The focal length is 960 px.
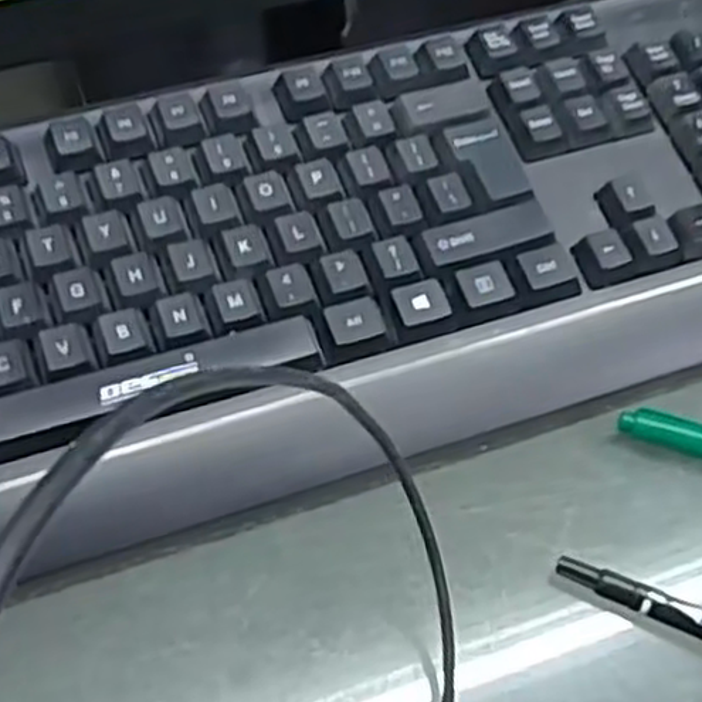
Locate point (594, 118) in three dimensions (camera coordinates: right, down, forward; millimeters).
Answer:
(92, -87, 375)

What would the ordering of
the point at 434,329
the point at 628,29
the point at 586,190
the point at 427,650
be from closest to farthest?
the point at 427,650 → the point at 434,329 → the point at 586,190 → the point at 628,29

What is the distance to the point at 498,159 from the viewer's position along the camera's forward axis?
361mm

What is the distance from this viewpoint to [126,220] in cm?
33.1

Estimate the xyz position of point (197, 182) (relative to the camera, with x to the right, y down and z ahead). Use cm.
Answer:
(-5.3, -5.8, 34.1)

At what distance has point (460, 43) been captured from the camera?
38.6 cm

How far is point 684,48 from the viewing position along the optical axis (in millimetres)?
397

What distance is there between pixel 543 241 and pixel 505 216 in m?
0.02

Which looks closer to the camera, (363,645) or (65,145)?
(363,645)

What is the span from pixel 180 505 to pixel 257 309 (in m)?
0.07

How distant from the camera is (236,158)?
34.7 centimetres

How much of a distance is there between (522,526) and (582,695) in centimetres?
5.8

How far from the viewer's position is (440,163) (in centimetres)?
35.5

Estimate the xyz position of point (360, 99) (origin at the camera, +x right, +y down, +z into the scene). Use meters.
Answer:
(0.004, -0.092, 0.367)

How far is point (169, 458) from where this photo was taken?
307mm

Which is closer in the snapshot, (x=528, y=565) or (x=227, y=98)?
(x=528, y=565)

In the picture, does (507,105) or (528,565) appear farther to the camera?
(507,105)

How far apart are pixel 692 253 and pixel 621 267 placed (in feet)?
0.10

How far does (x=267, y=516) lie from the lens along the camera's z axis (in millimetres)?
313

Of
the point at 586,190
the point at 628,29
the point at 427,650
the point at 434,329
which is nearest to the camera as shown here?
the point at 427,650

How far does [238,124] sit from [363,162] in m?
0.05

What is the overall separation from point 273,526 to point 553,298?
4.99 inches

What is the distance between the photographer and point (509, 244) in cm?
34.4
